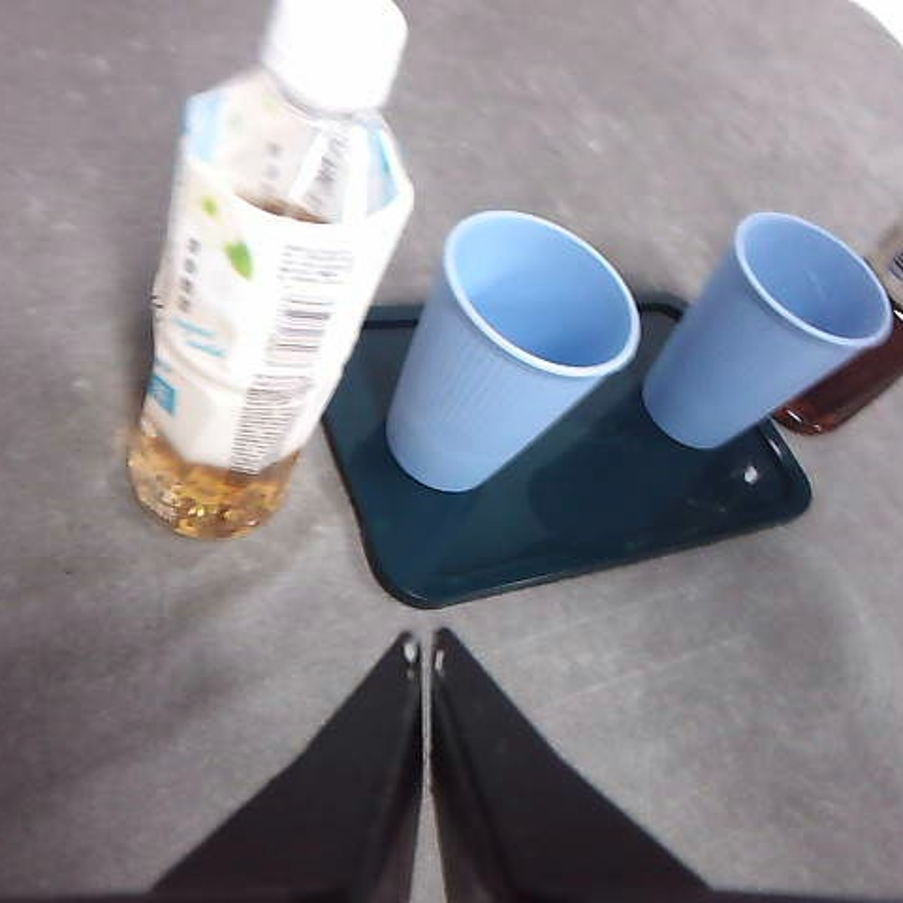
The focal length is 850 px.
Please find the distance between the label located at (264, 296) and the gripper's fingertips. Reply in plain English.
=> From the fingertips, the distance to the label located at (264, 296) comes to 5.3 inches.
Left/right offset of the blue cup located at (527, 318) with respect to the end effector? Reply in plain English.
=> The lateral shift required before the jaws line up with the blue cup located at (527, 318) is 1.7 inches to the right.
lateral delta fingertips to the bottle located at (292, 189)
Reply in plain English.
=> The left/right displacement of the bottle located at (292, 189) relative to the tool tip is 1.4 inches to the left.
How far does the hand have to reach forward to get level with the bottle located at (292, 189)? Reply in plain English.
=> The approach-axis offset between the TCP and the bottle located at (292, 189) is 4.9 inches.
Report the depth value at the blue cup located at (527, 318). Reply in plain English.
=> The camera sees the blue cup located at (527, 318) at a depth of 14.9 inches.
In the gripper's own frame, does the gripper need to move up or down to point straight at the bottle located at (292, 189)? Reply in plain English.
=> For pointing at the bottle located at (292, 189), the required vertical shift in gripper coordinates is up.
